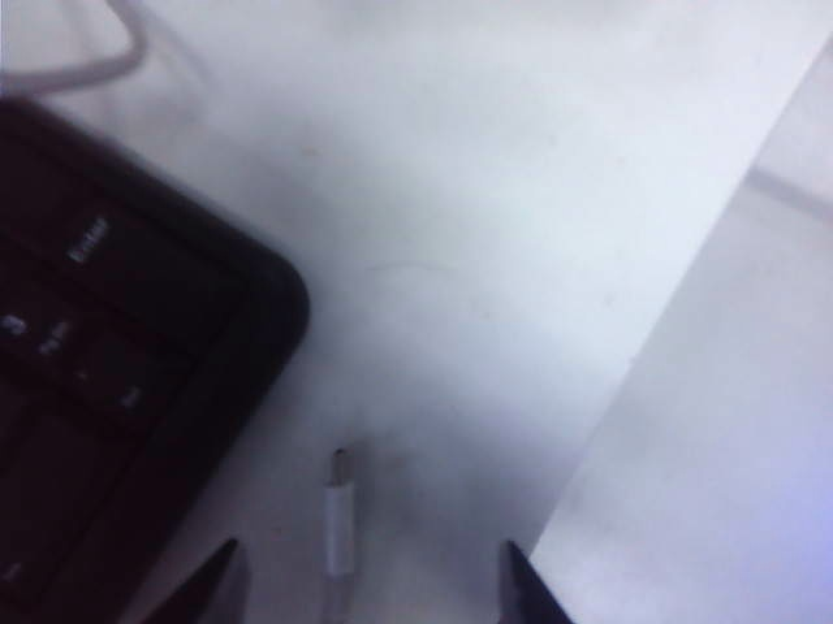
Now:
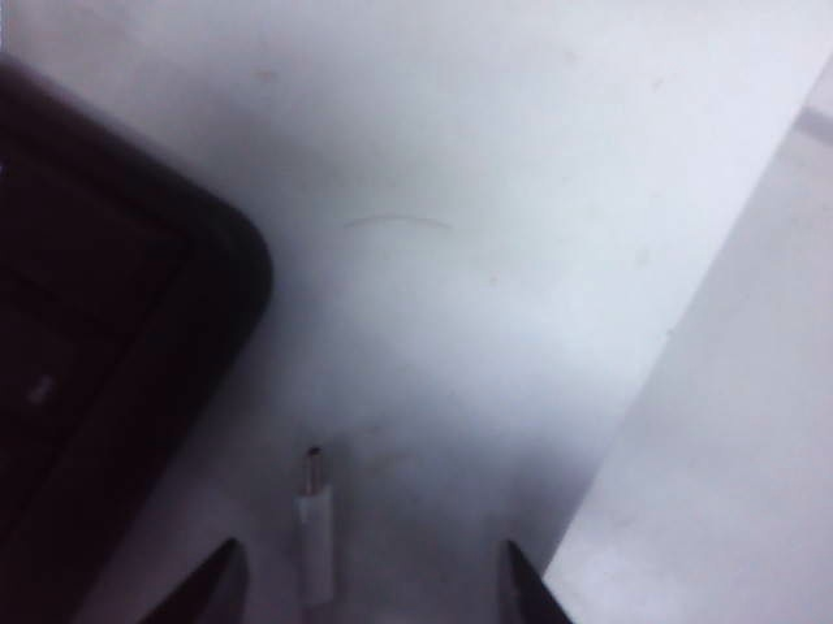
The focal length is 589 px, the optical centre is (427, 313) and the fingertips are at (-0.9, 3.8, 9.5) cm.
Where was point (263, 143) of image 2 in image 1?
[305, 205]
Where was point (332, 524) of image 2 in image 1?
[354, 514]
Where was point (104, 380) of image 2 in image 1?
[179, 390]
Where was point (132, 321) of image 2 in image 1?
[201, 344]
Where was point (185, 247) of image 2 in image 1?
[243, 287]
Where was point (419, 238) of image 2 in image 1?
[430, 280]
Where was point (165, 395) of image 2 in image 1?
[225, 404]
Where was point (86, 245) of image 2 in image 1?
[167, 284]
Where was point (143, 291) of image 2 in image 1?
[211, 322]
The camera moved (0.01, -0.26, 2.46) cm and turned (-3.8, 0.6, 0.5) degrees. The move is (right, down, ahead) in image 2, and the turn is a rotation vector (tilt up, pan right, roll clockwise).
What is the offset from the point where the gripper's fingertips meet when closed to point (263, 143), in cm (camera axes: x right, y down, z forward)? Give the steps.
In image 1: (305, 205)
Lens distortion: small
Without the rotation = (305, 205) rotated by (3.8, -0.6, -0.5) degrees = (296, 165)
Shift in x = 296 - 263 = 33 px
Pixels from centre = 296 - 427 = -131 px
Depth = (focal length × move right - pixels from centre × move ahead) / shift = (589 × 0.01 - (-131) × 2.46) / 33 = (5.89 - (-322.26)) / 33 = 328.15 / 33 = 9.9 cm
Right of the camera = (x - centre x) × depth / focal length = (263 - 427) × 9.9 / 589 = -2.8 cm
Down from the camera = (y - centre y) × depth / focal length = (143 - 313) × 9.9 / 589 = -2.9 cm
Offset = (right, down, depth) - fingertips = (-2.8, -2.9, 9.9) - (-0.9, 3.8, 9.5) = (-1.9, -6.7, 0.4) cm
Between the fingers? no
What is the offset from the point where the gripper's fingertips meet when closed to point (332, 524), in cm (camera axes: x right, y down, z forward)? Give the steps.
In image 1: (354, 514)
Lens distortion: small
Without the rotation = (354, 514) rotated by (3.8, -0.6, -0.5) degrees = (351, 472)
Shift in y = 472 - 524 = -52 px
Pixels from centre = 472 - 313 = 159 px
Depth = (focal length × move down - pixels from centre × move ahead) / shift = (589 × (-0.26) - 159 × 2.46) / (-52) = (-153.14 - 391.14) / (-52) = -544.28 / (-52) = 10.5 cm
Right of the camera = (x - centre x) × depth / focal length = (332 - 427) × 10.5 / 589 = -1.7 cm
Down from the camera = (y - centre y) × depth / focal length = (524 - 313) × 10.5 / 589 = 3.8 cm
Offset = (right, down, depth) - fingertips = (-1.7, 3.8, 10.5) - (-0.9, 3.8, 9.5) = (-0.8, 0.0, 1.0) cm
Between the fingers? maybe
